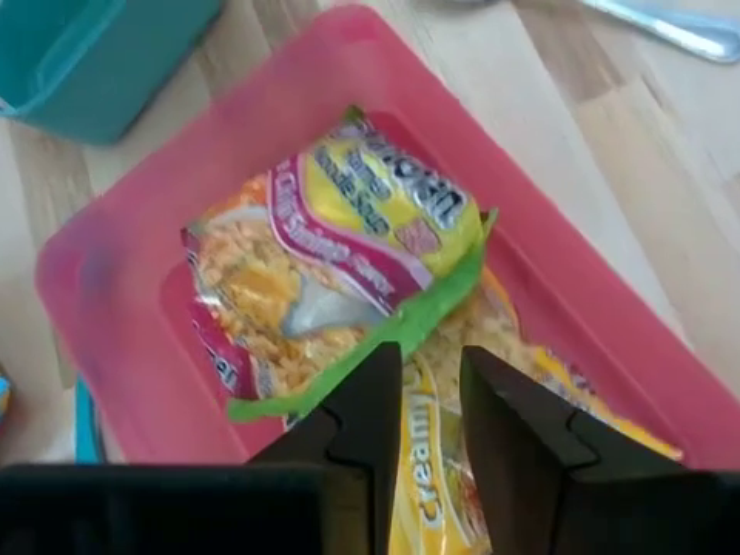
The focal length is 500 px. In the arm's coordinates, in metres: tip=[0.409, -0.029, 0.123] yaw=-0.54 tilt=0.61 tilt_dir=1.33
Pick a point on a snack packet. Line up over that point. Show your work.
Snack packet: pixel (346, 228)
Where the gripper would land: (466, 379)
Gap right in the image ≈ -0.040 m
Gap up in the image ≈ 0.055 m
Image right, in the arm's axes = (cos(yaw), sin(yaw)) = (cos(-0.54), sin(-0.54)) = (0.858, -0.514)
Image up, in the arm's axes = (-sin(yaw), cos(yaw)) = (0.514, 0.858)
Move = gap right · image right + gap up · image up = -0.040 · (0.858, -0.514) + 0.055 · (0.514, 0.858) = (-0.006, 0.068) m
Target = tip + move = (0.409, -0.029) + (-0.006, 0.068) = (0.403, 0.039) m
Length of the move = √((-0.006)² + 0.068²) = 0.068 m
Lined up to begin with (within 0.02 m)? 0.068 ≥ 0.02, so no
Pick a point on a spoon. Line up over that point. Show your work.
Spoon: pixel (716, 39)
Where the gripper would land: (466, 379)
Gap right in the image ≈ 0.125 m
Gap up in the image ≈ 0.160 m
Image right, in the arm's axes = (cos(yaw), sin(yaw)) = (cos(-0.54), sin(-0.54)) = (0.858, -0.514)
Image up, in the arm's axes = (-sin(yaw), cos(yaw)) = (0.514, 0.858)
Move = gap right · image right + gap up · image up = 0.125 · (0.858, -0.514) + 0.160 · (0.514, 0.858) = (0.189, 0.073) m
Target = tip + move = (0.409, -0.029) + (0.189, 0.073) = (0.598, 0.044) m
Length of the move = √(0.189² + 0.073²) = 0.203 m
Lined up to begin with (within 0.02 m)? 0.203 ≥ 0.02, so no
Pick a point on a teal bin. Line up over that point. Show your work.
Teal bin: pixel (85, 84)
Where the gripper would land: (466, 379)
Gap right in the image ≈ -0.184 m
Gap up in the image ≈ 0.147 m
Image right, in the arm's axes = (cos(yaw), sin(yaw)) = (cos(-0.54), sin(-0.54)) = (0.858, -0.514)
Image up, in the arm's axes = (-sin(yaw), cos(yaw)) = (0.514, 0.858)
Move = gap right · image right + gap up · image up = -0.184 · (0.858, -0.514) + 0.147 · (0.514, 0.858) = (-0.082, 0.221) m
Target = tip + move = (0.409, -0.029) + (-0.082, 0.221) = (0.327, 0.192) m
Length of the move = √((-0.082)² + 0.221²) = 0.236 m
Lined up to begin with (within 0.02 m)? 0.236 ≥ 0.02, so no
